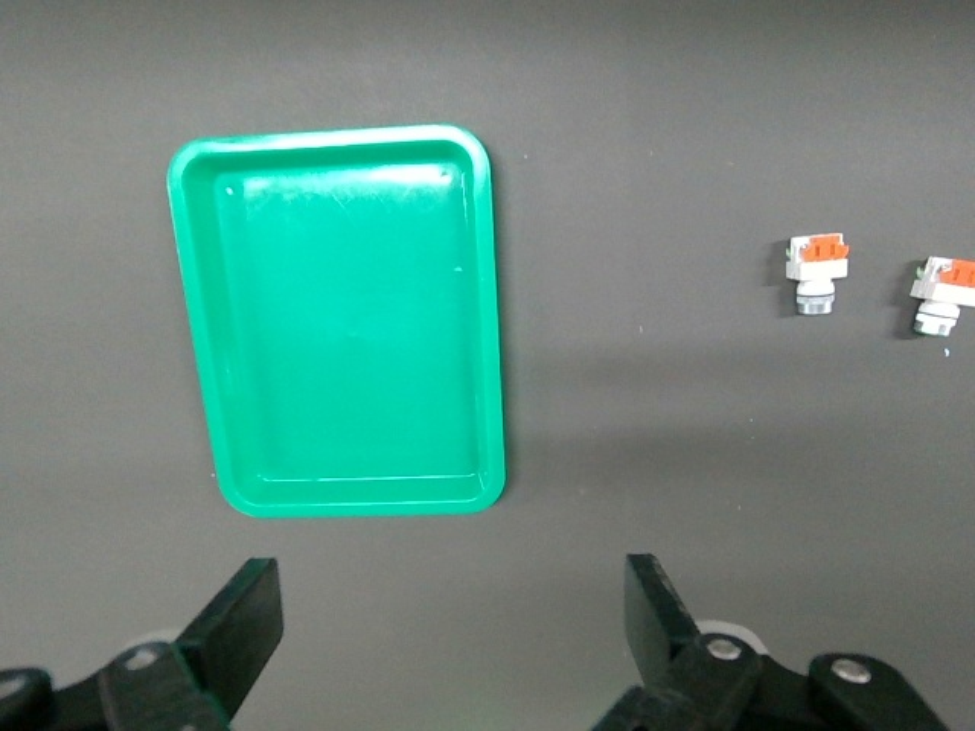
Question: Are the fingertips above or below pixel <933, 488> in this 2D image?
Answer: below

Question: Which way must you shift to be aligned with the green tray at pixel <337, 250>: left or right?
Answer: left

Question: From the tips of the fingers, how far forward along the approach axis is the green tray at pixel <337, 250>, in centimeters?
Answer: around 36.0 cm

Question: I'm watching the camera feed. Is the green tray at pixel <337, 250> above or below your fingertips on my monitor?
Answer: above

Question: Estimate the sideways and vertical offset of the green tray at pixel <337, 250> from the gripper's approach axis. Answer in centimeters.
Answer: left 12.4 cm / up 13.6 cm

